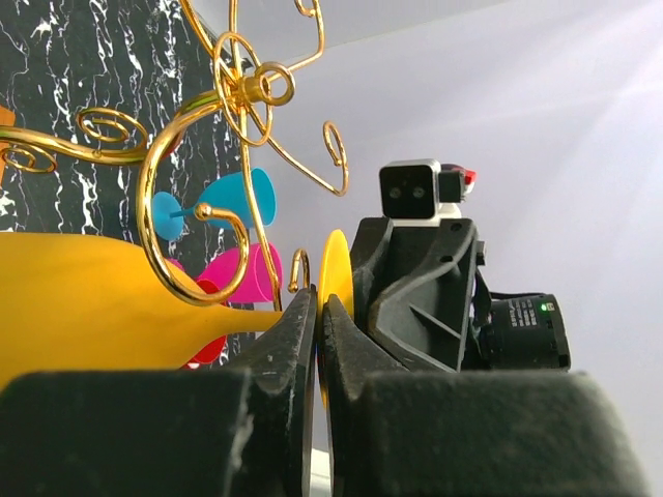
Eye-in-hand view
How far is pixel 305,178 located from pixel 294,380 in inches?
32.6 inches
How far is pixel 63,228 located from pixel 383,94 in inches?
25.5 inches
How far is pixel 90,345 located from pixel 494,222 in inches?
27.7 inches
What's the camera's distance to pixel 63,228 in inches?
17.7 inches
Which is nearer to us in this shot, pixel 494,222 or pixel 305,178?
Pixel 494,222
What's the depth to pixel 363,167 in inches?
32.9 inches
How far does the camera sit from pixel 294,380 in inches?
2.9 inches
